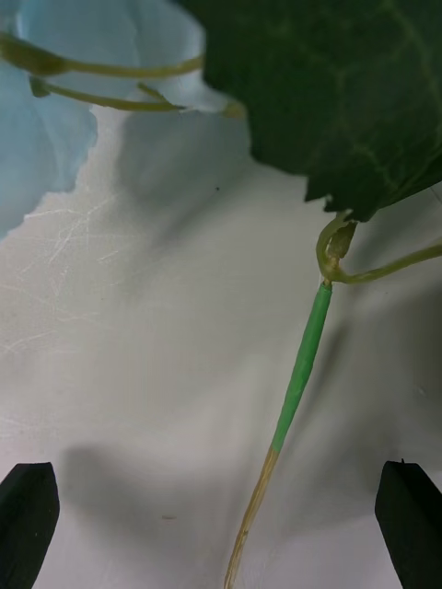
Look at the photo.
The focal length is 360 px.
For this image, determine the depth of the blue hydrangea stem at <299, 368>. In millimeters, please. About 103 mm
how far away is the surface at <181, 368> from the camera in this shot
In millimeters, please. About 106 mm
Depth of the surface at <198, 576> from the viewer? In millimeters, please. About 113 mm
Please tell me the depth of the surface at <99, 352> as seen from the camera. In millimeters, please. About 106 mm
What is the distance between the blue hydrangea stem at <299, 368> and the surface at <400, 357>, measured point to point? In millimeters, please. About 28 mm
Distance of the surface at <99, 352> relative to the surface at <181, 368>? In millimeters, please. About 25 mm
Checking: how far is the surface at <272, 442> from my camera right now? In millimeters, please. About 106 mm
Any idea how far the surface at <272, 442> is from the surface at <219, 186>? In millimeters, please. About 75 mm
